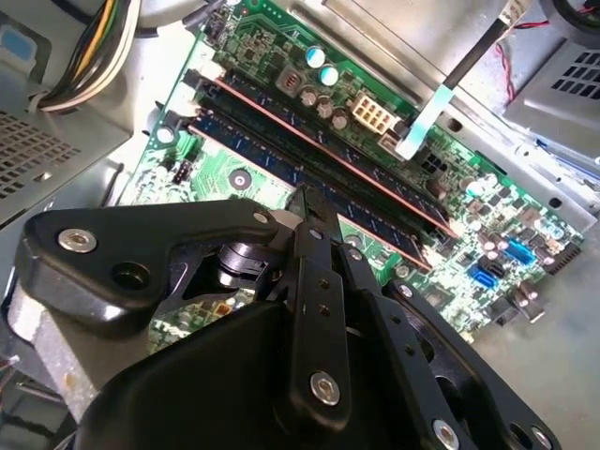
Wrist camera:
Say the depth of pixel (x=537, y=153). I need it in mm.
=> Maybe 212 mm.
Find the depth of pixel (x=92, y=269). I need it in mm.
=> It's roughly 65 mm from the lens.
How far does the camera sit from pixel (x=91, y=165) in mm?
=> Depth: 156 mm.
Which sits in front relative to the camera, pixel (x=79, y=17) or pixel (x=384, y=288)?
=> Pretty sure it's pixel (x=384, y=288).
Checking: how far is pixel (x=217, y=142) from my camera right now in mm?
=> Pixel (x=217, y=142) sits about 159 mm away.
